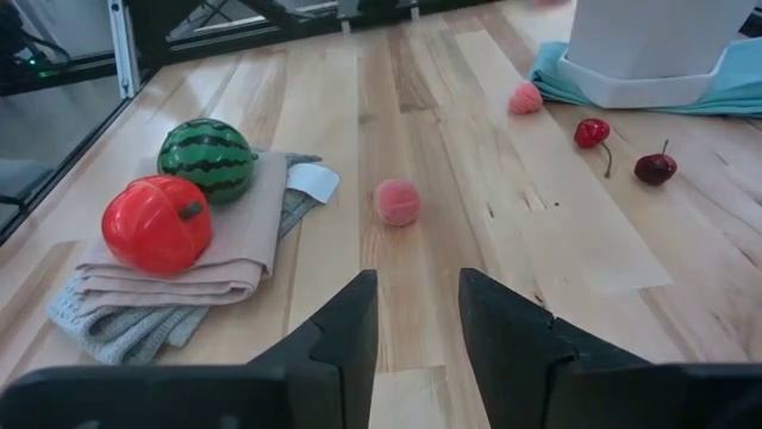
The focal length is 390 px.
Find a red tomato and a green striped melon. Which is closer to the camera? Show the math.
Red tomato: at (157, 221), depth: about 21.3 cm
Green striped melon: at (205, 154), depth: about 24.9 cm
Depths: 21.3 < 24.9
Answer: red tomato
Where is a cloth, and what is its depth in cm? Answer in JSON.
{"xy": [731, 97], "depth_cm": 30.0}
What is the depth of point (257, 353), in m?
0.220
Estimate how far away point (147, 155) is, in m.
0.411
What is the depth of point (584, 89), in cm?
34.2
